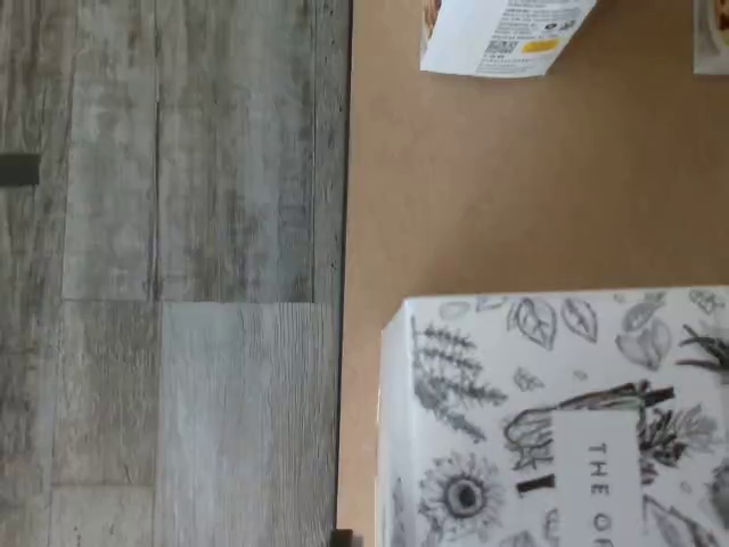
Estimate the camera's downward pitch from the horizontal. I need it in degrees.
84
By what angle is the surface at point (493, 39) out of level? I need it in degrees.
90
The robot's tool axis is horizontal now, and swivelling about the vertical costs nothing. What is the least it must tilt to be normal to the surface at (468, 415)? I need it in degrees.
84
